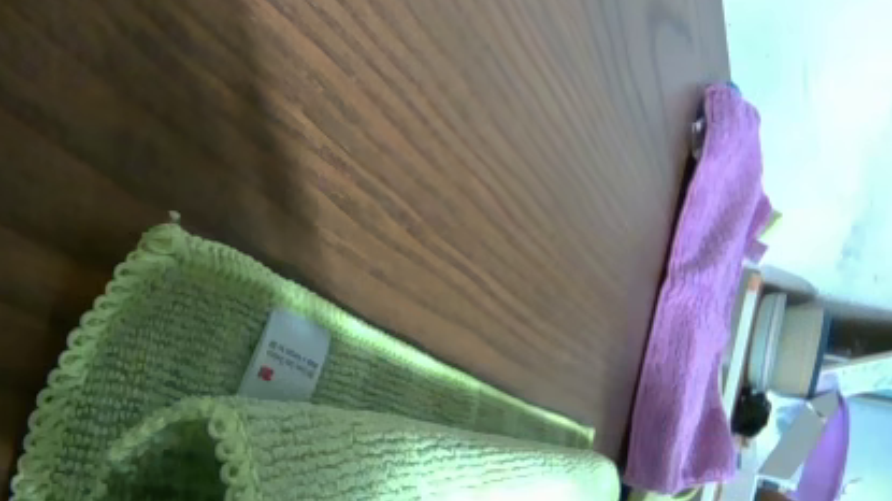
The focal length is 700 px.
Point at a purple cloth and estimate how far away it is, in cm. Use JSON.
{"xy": [699, 274], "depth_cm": 47.5}
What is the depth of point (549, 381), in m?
0.298
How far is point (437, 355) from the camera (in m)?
0.201
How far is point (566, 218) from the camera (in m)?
0.274
